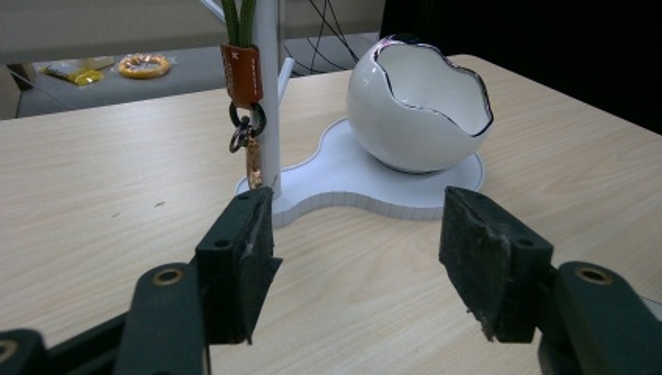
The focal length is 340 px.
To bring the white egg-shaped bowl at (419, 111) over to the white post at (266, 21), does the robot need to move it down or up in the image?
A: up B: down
A
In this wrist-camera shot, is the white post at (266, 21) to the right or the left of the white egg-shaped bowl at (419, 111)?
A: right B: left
B
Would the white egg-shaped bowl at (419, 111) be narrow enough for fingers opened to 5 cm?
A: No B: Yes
A
